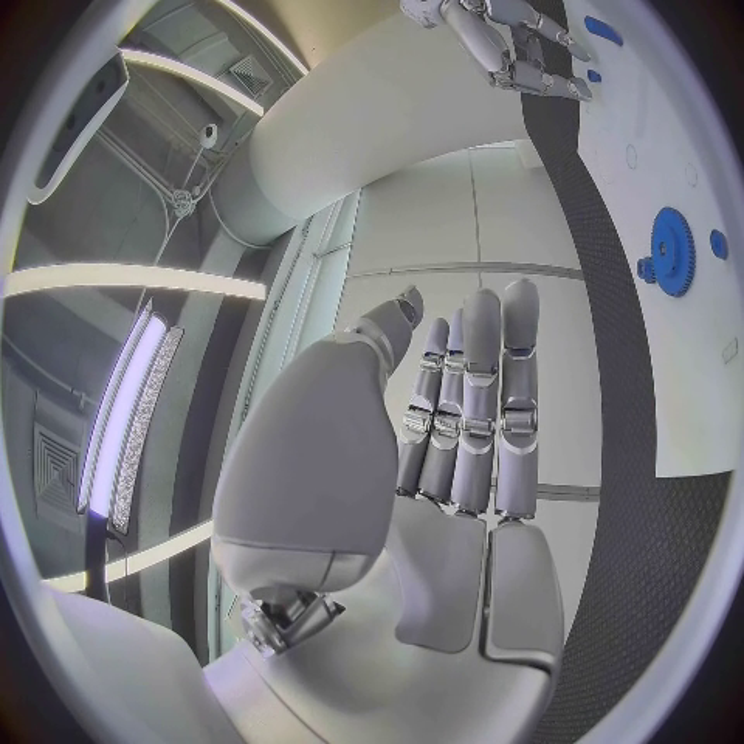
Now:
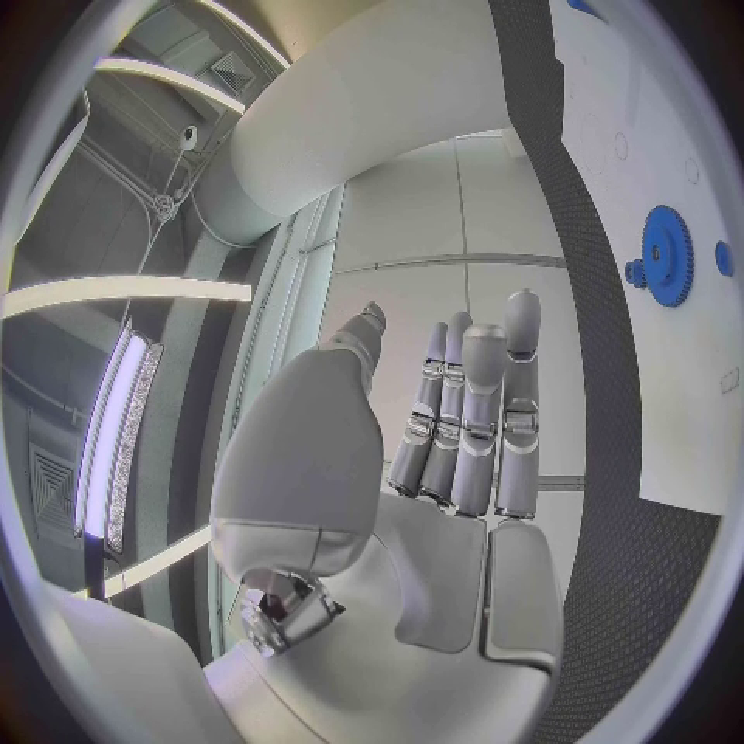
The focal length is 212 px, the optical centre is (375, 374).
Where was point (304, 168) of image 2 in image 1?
[322, 171]
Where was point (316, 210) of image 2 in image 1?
[331, 215]
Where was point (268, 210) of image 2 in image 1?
[285, 212]
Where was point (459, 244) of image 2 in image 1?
[473, 251]
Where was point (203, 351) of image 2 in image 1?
[215, 347]
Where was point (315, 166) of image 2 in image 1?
[333, 170]
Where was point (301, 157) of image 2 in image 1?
[319, 161]
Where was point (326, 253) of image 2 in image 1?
[340, 257]
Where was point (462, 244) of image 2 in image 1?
[476, 251]
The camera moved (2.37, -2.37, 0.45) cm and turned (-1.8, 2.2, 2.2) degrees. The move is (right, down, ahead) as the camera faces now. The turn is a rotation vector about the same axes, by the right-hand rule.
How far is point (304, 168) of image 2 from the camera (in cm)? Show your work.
Same point in image 1: (322, 171)
Lens distortion: too large to triangulate
Depth ≈ 104.6 cm
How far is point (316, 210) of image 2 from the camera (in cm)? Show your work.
Same point in image 1: (331, 215)
Lens distortion: too large to triangulate
Depth ≈ 217.0 cm
